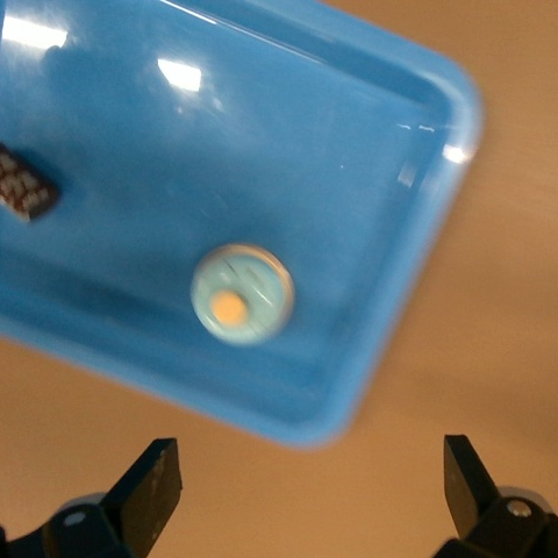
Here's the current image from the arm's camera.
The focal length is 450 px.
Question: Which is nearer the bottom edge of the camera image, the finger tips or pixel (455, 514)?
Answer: Pixel (455, 514) is nearer the bottom of the camera image than the finger tips.

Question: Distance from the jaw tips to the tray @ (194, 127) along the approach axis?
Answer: 0.142 metres or so.

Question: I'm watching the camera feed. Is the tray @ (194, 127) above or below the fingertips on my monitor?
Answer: In the photo, the tray @ (194, 127) is above the fingertips.

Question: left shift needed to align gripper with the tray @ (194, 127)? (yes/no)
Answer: yes

